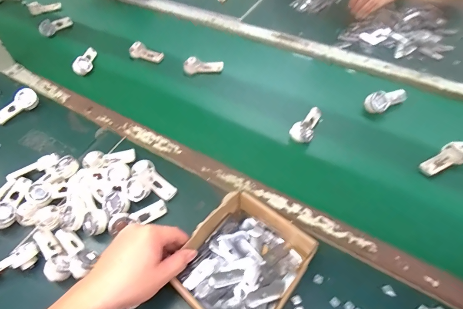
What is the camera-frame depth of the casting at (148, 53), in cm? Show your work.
Edges: (130, 46), (161, 61)
True span across the line of sight ≈ 8.9 cm
Apparent span = √((161 - 130)² + (61 - 46)²) = 34 px
Focal length ≈ 290 px
Distance = focal length · true span / apparent span = 290 · 8.9 / 34 = 75.9 cm
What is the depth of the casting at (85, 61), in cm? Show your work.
Edges: (95, 50), (75, 73)
True span across the line of sight ≈ 7.8 cm
Apparent span = √((95 - 75)² + (73 - 50)²) = 30 px
Distance = focal length · true span / apparent span = 290 · 7.8 / 30 = 75.4 cm
